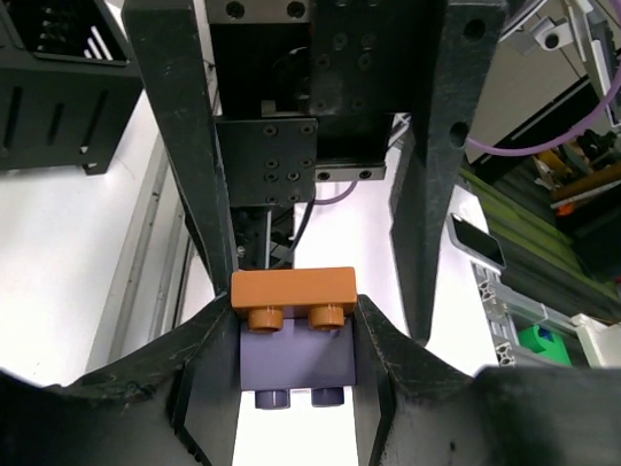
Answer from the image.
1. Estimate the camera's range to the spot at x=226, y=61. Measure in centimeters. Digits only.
17.0
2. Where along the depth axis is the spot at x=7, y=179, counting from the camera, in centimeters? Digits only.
39.6
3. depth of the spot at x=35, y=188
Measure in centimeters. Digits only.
40.7
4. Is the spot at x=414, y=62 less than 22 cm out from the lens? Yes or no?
Yes.
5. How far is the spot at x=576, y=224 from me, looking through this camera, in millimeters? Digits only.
3996
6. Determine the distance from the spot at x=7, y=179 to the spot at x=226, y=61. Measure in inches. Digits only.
12.8
